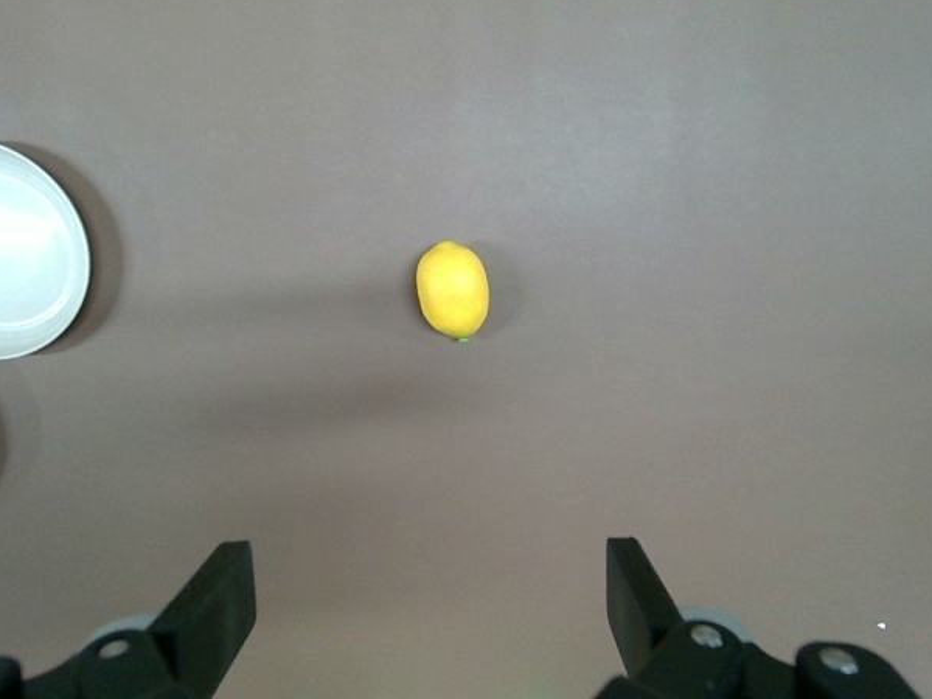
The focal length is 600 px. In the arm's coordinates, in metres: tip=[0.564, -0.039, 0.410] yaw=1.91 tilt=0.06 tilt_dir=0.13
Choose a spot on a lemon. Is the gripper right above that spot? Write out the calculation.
Lemon: pixel (452, 280)
Going straight down, the gripper lands at: (460, 324)
Gap right in the image ≈ -0.006 m
Gap up in the image ≈ 0.038 m
Image right, in the arm's axes = (cos(yaw), sin(yaw)) = (cos(1.91), sin(1.91)) = (-0.333, 0.943)
Image up, in the arm's axes = (-sin(yaw), cos(yaw)) = (-0.943, -0.333)
Move = gap right × image right + gap up × image up = -0.006 × (-0.333, 0.943) + 0.038 × (-0.943, -0.333) = (-0.034, -0.018) m
Goal = tip + move = (0.564, -0.039) + (-0.034, -0.018) = (0.530, -0.057) m
Distance to move = √((-0.034)² + (-0.018)²) = 0.038 m
Lined up (within 0.02 m)? 0.038 ≥ 0.02, so no
